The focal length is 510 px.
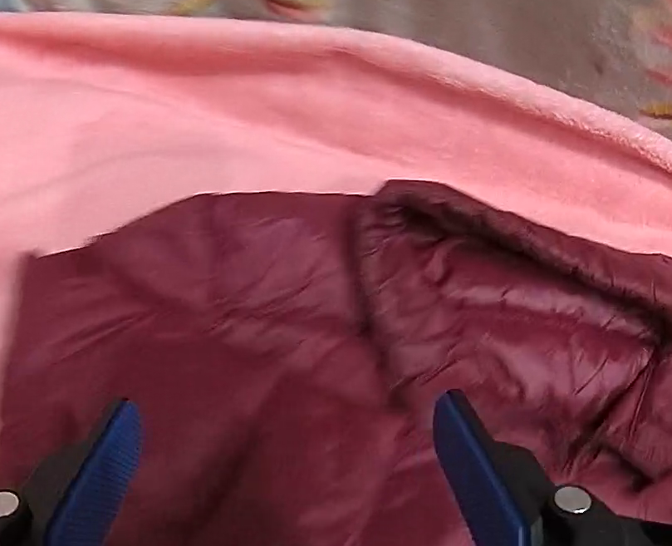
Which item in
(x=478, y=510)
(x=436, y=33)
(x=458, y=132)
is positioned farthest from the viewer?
(x=458, y=132)

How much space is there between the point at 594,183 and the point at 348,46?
18.3 centimetres

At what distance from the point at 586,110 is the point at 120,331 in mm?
291

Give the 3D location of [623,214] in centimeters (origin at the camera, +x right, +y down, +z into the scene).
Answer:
(19.9, -3.9, 31.2)

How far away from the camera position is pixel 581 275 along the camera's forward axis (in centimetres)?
24.6

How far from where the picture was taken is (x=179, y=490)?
0.181m

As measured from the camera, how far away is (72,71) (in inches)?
11.85

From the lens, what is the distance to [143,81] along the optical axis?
1.009ft

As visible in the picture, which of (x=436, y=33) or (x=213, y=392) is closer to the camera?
(x=213, y=392)

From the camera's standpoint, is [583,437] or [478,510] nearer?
[478,510]

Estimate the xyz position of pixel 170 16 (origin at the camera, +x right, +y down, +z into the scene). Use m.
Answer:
(-0.104, -0.167, 0.291)

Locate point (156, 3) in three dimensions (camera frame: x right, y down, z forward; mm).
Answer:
(-113, -175, 285)

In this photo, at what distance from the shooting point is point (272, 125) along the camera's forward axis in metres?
0.317

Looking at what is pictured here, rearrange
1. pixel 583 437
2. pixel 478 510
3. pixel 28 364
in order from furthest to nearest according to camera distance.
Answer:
pixel 583 437 > pixel 28 364 > pixel 478 510

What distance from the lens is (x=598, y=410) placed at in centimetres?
23.5

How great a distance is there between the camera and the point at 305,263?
241mm

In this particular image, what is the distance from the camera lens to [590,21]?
0.234 m

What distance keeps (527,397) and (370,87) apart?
0.200 metres

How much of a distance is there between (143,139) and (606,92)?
0.955 ft

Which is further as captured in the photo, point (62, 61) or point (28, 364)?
point (62, 61)

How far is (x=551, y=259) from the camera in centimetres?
24.5

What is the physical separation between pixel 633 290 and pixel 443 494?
0.485 ft

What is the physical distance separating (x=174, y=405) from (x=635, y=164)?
1.030ft
